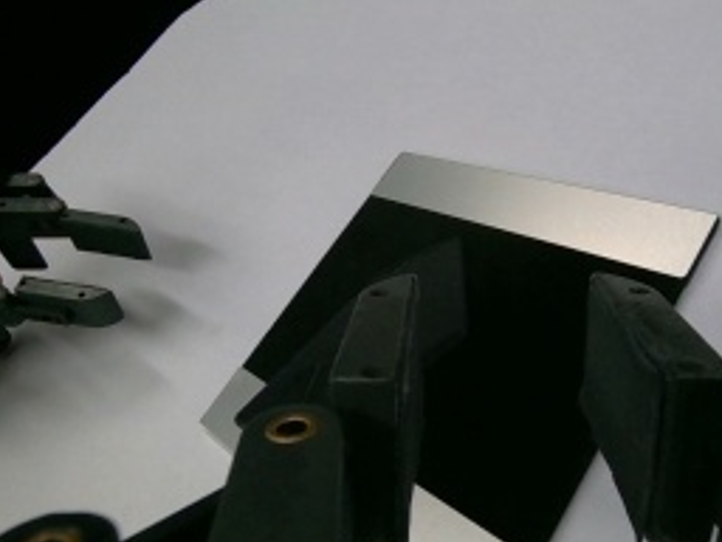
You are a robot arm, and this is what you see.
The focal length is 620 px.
Could you estimate how far pixel (23, 481) is from the camera?
Answer: 12.6in from the camera.
Is pixel (664, 523) located more distant from the camera compared to pixel (492, 196)? True or false?
Answer: false
From the camera, how far is pixel (568, 458)?
Answer: 7.1in from the camera.
Is pixel (303, 526) nearer the camera than pixel (179, 249) is? True or false?
Answer: true
Work out how far pixel (709, 438) is from the camera's viewpoint.
Answer: Roughly 2.6in.
need distance pixel (664, 523) to pixel (709, 438)
Answer: They're about 0.5in apart.
What is the true 3D distance from pixel (303, 526) to pixel (492, 196)?
Answer: I get 8.6in.
